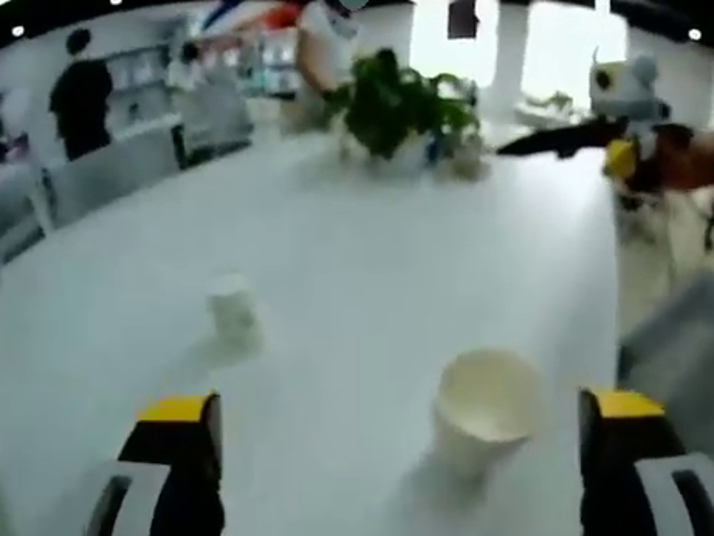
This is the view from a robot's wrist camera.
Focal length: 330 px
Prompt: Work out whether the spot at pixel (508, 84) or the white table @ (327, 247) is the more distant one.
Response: The spot at pixel (508, 84)

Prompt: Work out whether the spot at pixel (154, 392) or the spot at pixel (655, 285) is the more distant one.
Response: The spot at pixel (655, 285)

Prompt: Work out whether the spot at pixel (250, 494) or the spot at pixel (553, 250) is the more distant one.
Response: The spot at pixel (553, 250)

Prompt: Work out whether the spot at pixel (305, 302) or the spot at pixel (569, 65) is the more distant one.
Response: The spot at pixel (569, 65)

